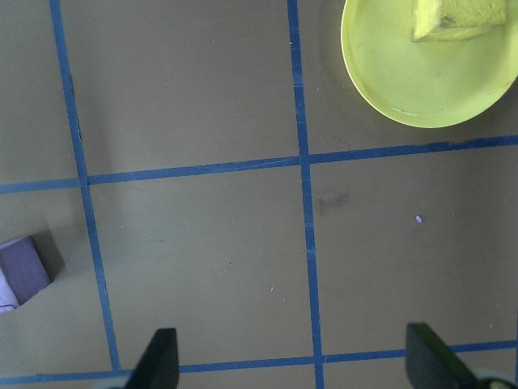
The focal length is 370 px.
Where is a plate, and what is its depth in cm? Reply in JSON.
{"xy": [423, 84], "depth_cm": 38.5}
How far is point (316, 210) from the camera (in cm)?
41.6
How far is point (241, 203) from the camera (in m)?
0.42
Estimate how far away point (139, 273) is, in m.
0.43
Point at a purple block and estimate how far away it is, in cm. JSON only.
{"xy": [24, 271], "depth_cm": 40.5}
